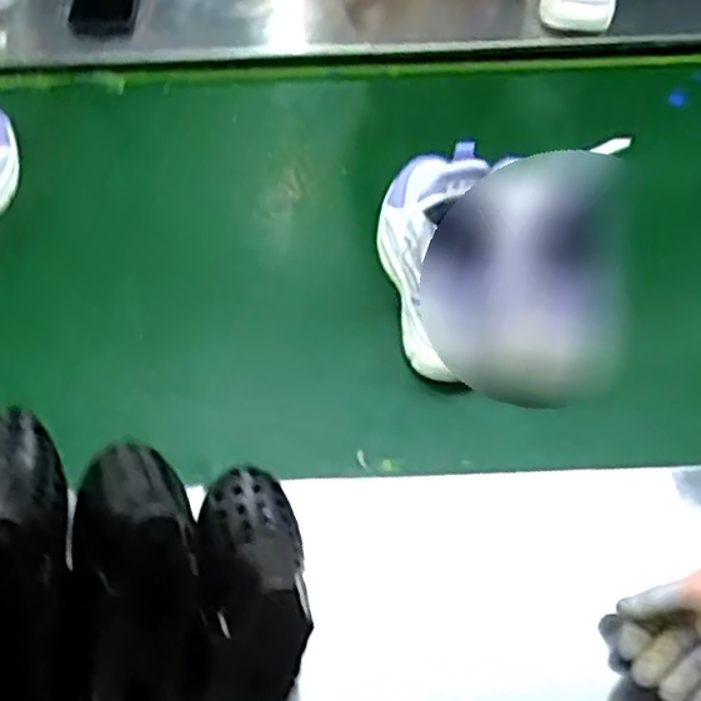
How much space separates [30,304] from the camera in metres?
0.793

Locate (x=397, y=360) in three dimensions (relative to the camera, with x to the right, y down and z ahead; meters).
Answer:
(0.043, 0.011, 0.817)

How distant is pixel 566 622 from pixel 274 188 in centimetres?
55.4

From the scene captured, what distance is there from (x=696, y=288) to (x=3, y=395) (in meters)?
0.685

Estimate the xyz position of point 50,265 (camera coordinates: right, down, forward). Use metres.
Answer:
(-0.303, -0.086, 0.825)

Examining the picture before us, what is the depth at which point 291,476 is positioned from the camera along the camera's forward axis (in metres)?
0.741

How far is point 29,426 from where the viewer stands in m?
0.498

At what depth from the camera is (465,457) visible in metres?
0.742

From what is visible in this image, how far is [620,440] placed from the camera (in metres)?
0.754

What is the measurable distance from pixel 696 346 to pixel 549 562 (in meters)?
0.264

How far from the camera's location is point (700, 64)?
3.678ft

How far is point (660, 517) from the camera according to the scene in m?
0.747

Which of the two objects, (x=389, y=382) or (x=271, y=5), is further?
(x=271, y=5)

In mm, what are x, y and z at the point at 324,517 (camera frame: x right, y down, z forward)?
(-24, 144, 716)

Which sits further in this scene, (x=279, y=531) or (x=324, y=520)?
(x=324, y=520)

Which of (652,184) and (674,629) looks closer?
(674,629)

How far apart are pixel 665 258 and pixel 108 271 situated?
1.832 ft

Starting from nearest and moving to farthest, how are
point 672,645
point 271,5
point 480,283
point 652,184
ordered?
1. point 672,645
2. point 480,283
3. point 652,184
4. point 271,5

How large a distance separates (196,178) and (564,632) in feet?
1.968

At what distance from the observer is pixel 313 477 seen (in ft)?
2.413

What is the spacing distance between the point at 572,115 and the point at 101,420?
2.747 feet

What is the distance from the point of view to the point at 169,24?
1157 mm

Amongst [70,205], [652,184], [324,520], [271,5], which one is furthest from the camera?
[271,5]
